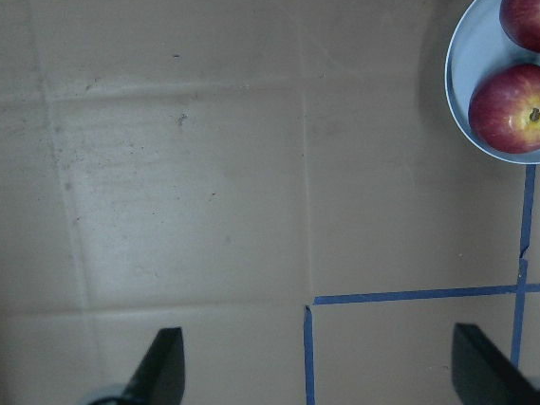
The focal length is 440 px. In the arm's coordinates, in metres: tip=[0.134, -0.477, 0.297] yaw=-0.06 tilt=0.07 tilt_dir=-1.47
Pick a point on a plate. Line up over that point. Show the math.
Plate: at (480, 49)
Going straight down, the gripper lands at: (293, 185)
Error right in the image ~ 0.181 m
Error up in the image ~ 0.130 m
Image right, in the arm's axes = (cos(yaw), sin(yaw)) = (cos(-0.06), sin(-0.06)) = (0.998, -0.060)
Image up, in the arm's axes = (-sin(yaw), cos(yaw)) = (0.060, 0.998)
Move = error right * image right + error up * image up = 0.181 * (0.998, -0.060) + 0.130 * (0.060, 0.998) = (0.188, 0.119) m
Target = tip + move = (0.134, -0.477) + (0.188, 0.119) = (0.322, -0.358) m
Distance to move = sqrt(0.188**2 + 0.119**2) = 0.222 m
Lined up to begin with (within 0.02 m)? 0.222 >= 0.02, so no
